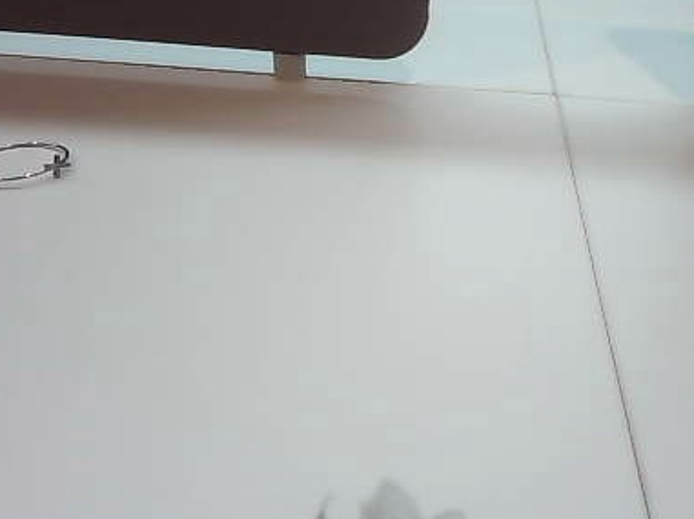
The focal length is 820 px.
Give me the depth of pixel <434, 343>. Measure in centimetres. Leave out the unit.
35.9

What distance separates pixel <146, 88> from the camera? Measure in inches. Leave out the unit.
23.7

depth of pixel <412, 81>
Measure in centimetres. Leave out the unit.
62.6

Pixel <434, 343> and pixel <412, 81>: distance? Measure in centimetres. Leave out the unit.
31.9

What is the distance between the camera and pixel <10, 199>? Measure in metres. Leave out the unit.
0.467

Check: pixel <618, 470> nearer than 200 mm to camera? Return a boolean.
false

